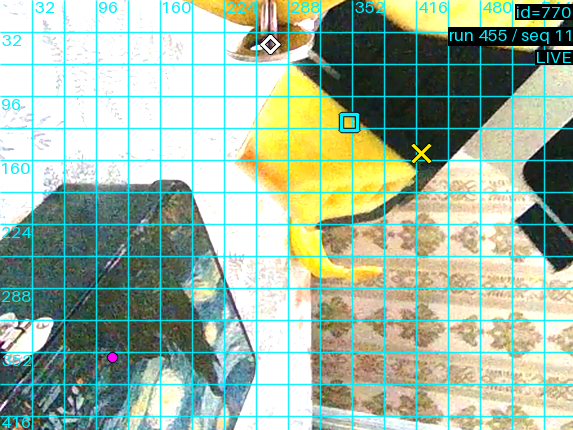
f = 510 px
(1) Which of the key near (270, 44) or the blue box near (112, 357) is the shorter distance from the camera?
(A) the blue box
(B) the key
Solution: (B) the key
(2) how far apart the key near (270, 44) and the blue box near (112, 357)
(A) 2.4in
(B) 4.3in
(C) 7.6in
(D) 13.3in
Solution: (C) 7.6in
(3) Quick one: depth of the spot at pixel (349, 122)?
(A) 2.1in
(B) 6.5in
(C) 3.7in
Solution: (B) 6.5in
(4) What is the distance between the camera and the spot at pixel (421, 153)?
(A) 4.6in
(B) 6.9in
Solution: (B) 6.9in
